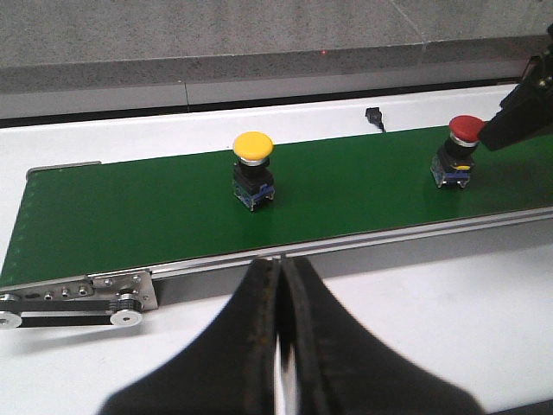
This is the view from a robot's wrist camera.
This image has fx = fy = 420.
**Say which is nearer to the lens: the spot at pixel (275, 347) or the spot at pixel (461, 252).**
spot at pixel (275, 347)

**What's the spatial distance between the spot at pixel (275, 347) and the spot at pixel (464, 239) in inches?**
18.4

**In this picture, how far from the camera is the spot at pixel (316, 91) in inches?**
27.1

